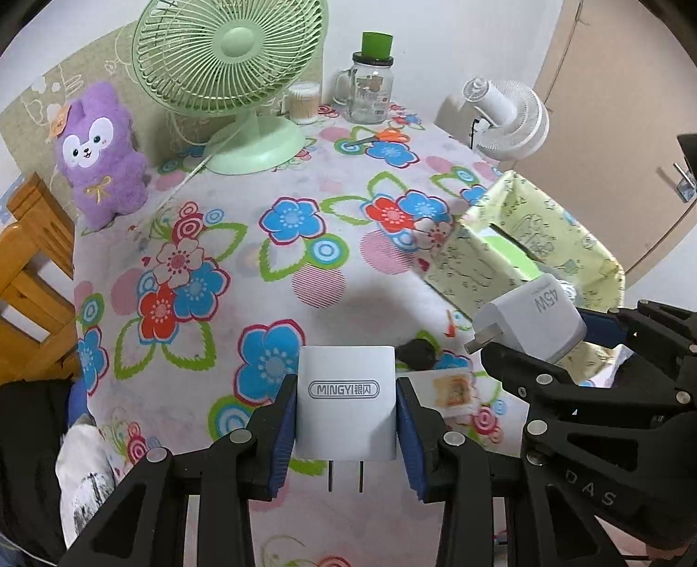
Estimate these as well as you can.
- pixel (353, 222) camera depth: 34.4 cm.
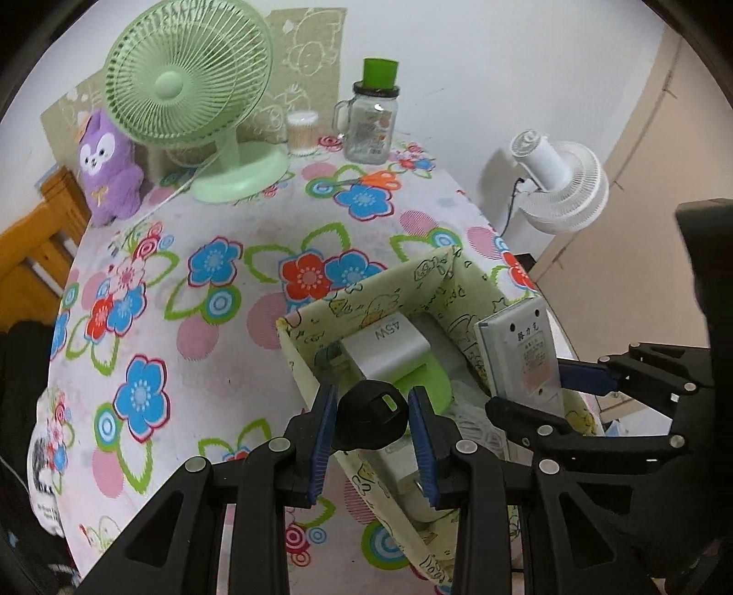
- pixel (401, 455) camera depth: 18.6 cm.
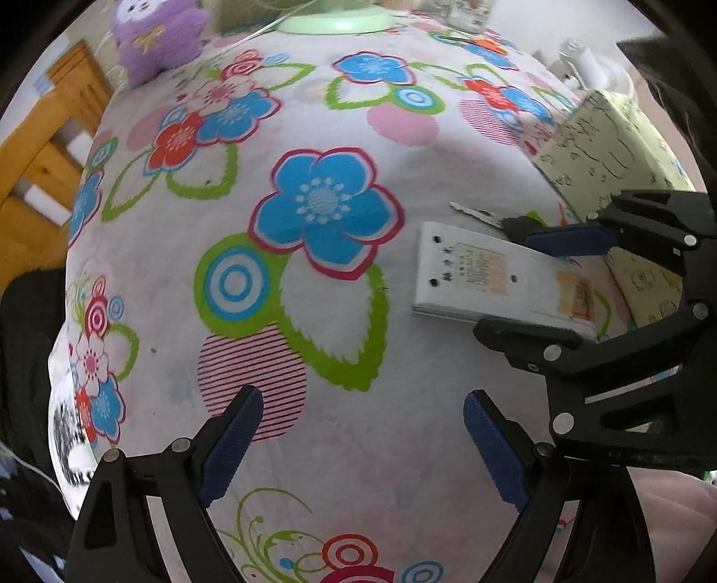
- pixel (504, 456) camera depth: 7.2 cm.
